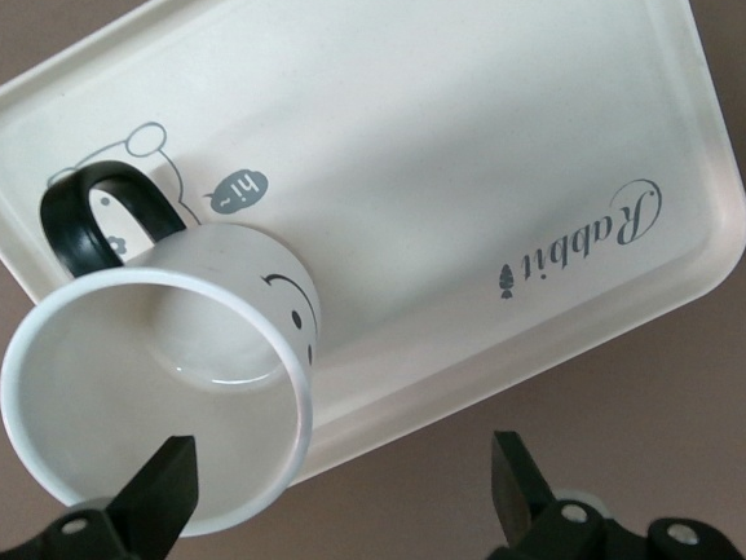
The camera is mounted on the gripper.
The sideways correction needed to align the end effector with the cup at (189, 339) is 7.9 centimetres to the left.
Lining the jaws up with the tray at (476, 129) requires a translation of 5.3 centimetres to the right and 11.2 centimetres up.
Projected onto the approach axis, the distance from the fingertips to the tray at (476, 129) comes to 6.8 centimetres.
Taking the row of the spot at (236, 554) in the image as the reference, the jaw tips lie above it.
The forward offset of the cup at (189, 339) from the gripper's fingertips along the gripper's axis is 7.3 centimetres.
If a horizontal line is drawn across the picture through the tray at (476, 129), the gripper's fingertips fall below it.
